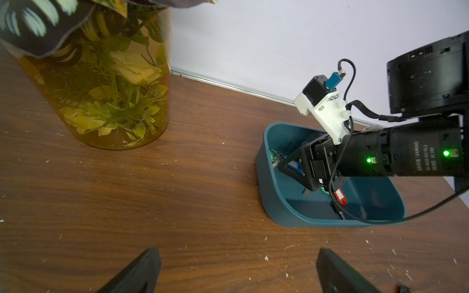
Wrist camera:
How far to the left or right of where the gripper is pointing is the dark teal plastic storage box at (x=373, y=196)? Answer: Approximately 270 millimetres to the right.
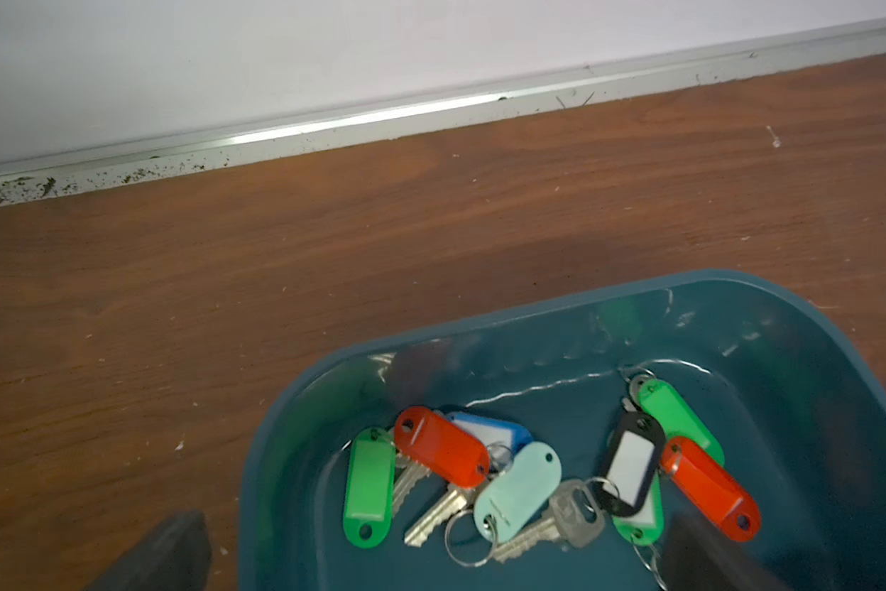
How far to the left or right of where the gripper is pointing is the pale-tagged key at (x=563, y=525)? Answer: Approximately 63 millimetres to the right.
